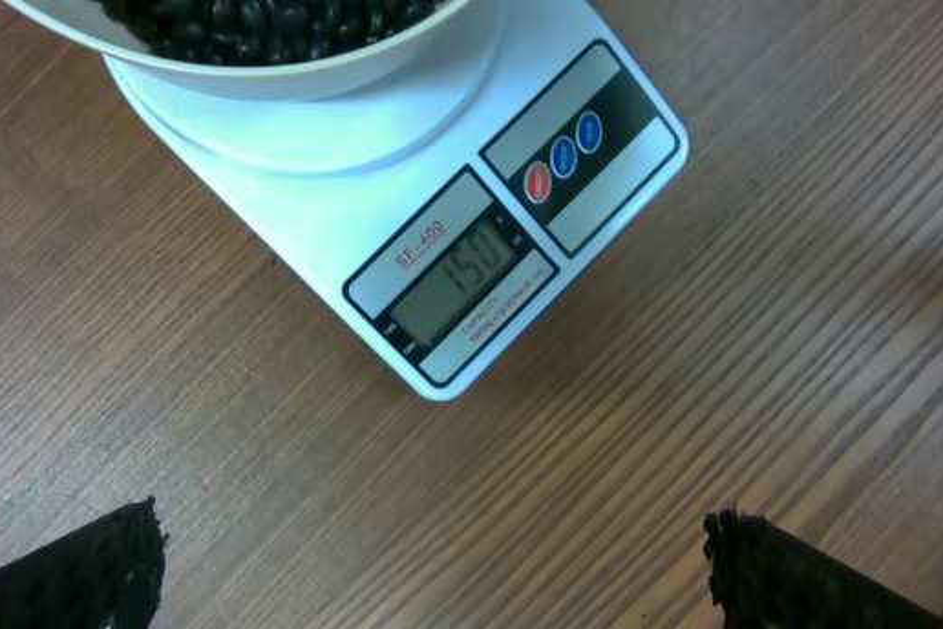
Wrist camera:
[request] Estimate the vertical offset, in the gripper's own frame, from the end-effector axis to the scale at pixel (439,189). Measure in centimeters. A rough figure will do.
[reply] 2 centimeters up
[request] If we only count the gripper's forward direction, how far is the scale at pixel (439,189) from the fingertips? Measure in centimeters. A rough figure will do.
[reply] about 15 centimeters
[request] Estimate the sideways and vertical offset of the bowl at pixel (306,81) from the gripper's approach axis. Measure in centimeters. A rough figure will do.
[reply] 3 centimeters to the left, then 6 centimeters up
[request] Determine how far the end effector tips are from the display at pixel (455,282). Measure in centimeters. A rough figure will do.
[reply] about 14 centimeters
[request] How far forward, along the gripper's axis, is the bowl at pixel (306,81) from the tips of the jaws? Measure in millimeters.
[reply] about 83 millimeters
